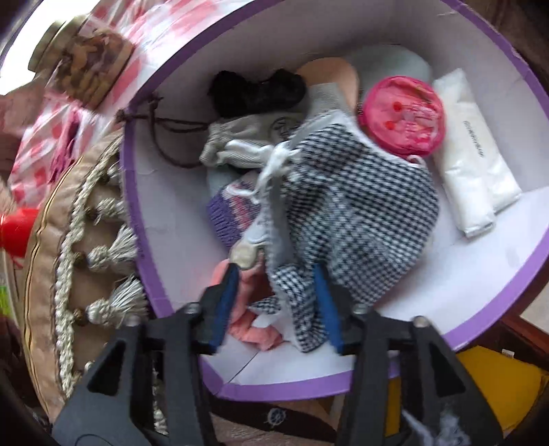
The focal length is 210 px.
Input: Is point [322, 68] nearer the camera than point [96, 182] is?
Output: no
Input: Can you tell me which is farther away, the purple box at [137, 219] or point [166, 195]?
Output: point [166, 195]
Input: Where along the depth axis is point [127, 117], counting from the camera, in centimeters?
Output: 13.4 cm
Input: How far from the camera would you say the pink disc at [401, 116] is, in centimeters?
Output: 12.1 cm
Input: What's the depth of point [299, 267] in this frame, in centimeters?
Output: 11.7 cm
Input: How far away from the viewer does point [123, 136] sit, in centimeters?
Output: 13.3 cm
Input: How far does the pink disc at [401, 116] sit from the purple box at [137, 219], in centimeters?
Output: 20.5 cm
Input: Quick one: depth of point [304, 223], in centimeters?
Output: 11.5 cm
